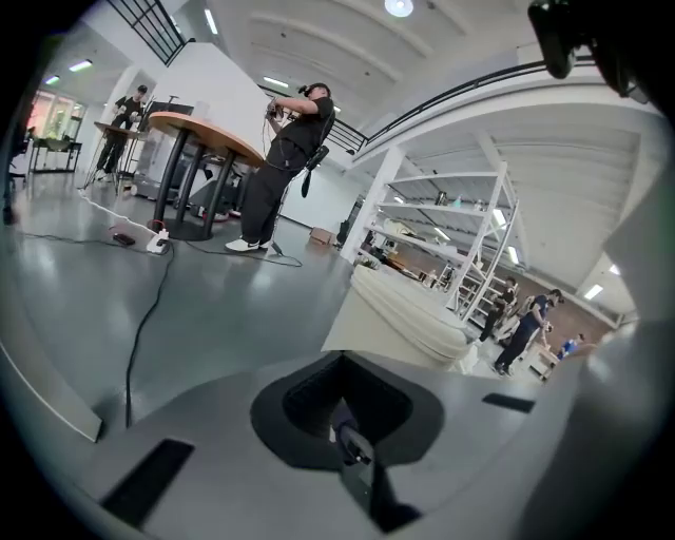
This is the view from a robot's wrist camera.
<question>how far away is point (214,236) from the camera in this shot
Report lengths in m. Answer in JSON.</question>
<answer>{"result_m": 1.19}</answer>
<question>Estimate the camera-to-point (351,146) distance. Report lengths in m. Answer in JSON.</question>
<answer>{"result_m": 4.46}</answer>
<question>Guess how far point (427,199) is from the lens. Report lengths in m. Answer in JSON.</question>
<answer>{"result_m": 2.33}</answer>
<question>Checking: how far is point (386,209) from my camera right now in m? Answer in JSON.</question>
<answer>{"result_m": 2.57}</answer>
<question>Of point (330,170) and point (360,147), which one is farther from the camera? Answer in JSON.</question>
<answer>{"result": "point (330,170)"}</answer>
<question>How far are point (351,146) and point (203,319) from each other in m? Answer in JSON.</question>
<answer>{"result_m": 5.96}</answer>
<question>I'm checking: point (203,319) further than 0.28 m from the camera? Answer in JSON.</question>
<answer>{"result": true}</answer>
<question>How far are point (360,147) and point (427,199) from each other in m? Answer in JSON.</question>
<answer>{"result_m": 3.68}</answer>
